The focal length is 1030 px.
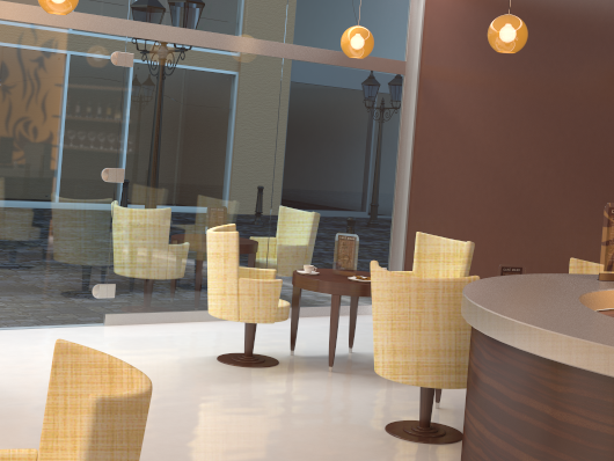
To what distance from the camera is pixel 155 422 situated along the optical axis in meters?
6.14

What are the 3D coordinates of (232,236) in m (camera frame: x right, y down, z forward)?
(-0.55, 0.04, 7.57)

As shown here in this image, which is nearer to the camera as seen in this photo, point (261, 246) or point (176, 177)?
point (176, 177)

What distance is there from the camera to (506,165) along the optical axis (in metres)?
9.62

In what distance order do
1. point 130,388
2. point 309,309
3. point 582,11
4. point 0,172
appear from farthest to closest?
point 309,309
point 582,11
point 0,172
point 130,388

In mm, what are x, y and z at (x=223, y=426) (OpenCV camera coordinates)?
(-493, 1148, 6155)

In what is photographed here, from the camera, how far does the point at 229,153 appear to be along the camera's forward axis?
9485 mm

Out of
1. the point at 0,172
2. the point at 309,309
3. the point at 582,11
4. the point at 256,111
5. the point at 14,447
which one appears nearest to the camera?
the point at 14,447

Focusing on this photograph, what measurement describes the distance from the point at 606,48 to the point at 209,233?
3.73 meters

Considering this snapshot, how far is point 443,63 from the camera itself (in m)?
10.3

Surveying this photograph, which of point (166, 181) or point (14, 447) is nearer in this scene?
point (14, 447)

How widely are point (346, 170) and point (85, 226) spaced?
2.83 m

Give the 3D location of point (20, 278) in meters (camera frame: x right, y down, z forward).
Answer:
(-2.34, 0.39, 8.45)

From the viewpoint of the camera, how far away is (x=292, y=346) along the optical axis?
8339mm

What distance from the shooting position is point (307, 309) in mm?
10213

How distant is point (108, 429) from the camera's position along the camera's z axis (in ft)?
8.79

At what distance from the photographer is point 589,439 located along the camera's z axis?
3.60 meters

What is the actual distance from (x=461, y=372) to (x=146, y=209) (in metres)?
3.93

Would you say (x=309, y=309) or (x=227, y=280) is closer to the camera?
(x=227, y=280)

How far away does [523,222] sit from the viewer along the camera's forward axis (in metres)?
9.44

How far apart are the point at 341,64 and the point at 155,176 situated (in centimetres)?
229

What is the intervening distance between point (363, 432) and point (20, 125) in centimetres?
392

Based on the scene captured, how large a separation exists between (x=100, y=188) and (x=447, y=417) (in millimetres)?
3685
